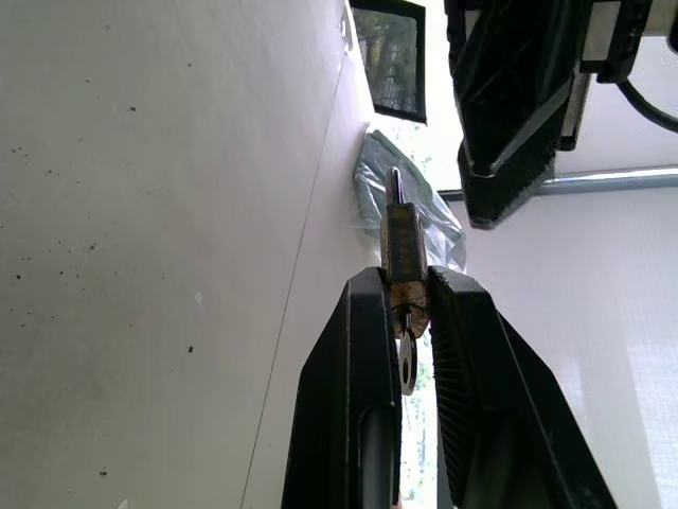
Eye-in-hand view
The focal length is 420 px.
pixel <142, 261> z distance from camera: 184 mm.
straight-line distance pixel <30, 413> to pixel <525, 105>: 166 mm.
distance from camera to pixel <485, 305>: 74 mm.
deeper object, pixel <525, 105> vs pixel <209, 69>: Pixel <209, 69>.
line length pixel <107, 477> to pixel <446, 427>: 146 mm.
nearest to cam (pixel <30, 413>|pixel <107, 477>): Pixel <30, 413>.
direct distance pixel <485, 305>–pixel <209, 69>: 236 mm.
